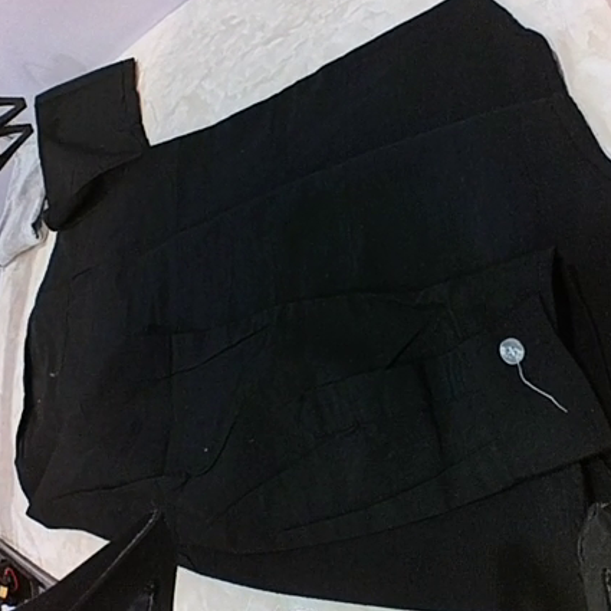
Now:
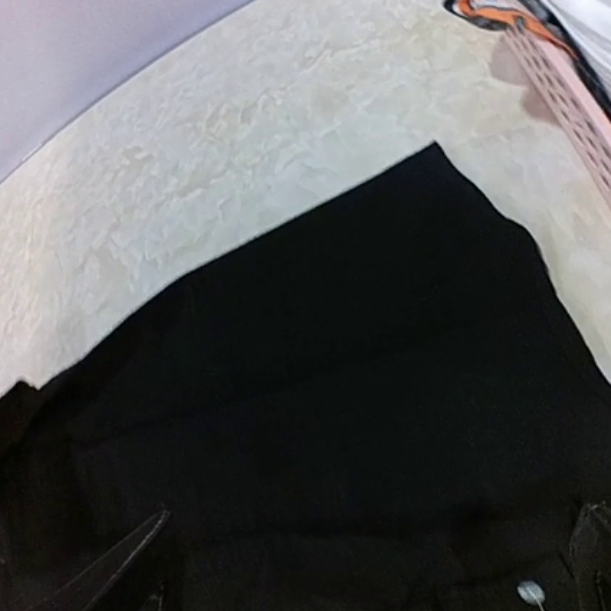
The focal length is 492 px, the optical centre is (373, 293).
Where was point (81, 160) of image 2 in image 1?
[184, 32]
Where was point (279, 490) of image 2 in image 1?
[301, 263]
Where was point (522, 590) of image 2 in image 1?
[504, 348]
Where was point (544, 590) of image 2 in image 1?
[524, 347]
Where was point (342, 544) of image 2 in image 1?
[344, 306]
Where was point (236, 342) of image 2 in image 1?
[290, 144]
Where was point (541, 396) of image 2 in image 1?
[543, 168]
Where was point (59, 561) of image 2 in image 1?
[100, 362]
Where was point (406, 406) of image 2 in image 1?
[422, 179]
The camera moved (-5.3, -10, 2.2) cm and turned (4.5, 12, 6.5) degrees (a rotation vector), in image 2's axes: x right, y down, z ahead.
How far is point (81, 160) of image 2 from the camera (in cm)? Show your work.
Match in image 1: (184, 32)
Lens distortion: too large to triangulate
Depth ≈ 43.7 cm
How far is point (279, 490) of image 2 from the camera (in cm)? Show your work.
Match in image 1: (301, 263)
Lens distortion: too large to triangulate
Depth ≈ 26.4 cm
